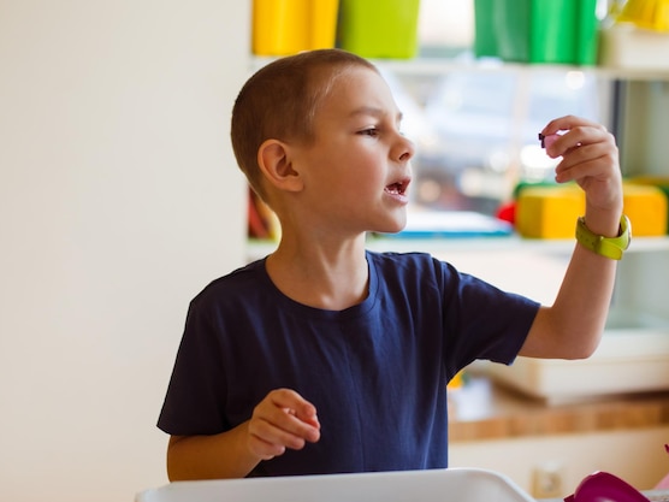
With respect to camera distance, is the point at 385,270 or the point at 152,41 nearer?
the point at 385,270

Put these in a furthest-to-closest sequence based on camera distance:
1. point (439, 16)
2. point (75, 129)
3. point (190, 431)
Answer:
point (439, 16)
point (75, 129)
point (190, 431)

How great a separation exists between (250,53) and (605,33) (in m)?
0.83

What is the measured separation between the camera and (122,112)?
7.01ft

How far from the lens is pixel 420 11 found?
2456mm

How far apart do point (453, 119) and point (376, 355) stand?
1.70 meters

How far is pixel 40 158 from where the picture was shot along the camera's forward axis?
2108mm

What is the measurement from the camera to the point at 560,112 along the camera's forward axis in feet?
9.45

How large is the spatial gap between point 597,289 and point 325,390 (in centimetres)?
31

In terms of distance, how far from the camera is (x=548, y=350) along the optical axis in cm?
120

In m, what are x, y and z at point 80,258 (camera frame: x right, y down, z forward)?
(-0.51, 0.01, 2.15)

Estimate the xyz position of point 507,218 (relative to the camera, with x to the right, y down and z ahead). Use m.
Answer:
(0.43, -0.08, 2.66)

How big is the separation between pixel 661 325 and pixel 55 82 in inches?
64.5

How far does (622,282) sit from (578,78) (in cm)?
59

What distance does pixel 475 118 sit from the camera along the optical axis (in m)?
2.78

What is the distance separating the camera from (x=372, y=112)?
1.14 m

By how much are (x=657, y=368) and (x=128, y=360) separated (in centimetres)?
129

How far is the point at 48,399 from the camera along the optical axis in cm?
217

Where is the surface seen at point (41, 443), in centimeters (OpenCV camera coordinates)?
(-59, 39, 218)

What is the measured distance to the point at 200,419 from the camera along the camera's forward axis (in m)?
1.11

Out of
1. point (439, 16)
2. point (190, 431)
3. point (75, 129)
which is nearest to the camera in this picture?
point (190, 431)

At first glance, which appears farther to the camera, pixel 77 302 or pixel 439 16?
pixel 439 16

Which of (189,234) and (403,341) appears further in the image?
(189,234)
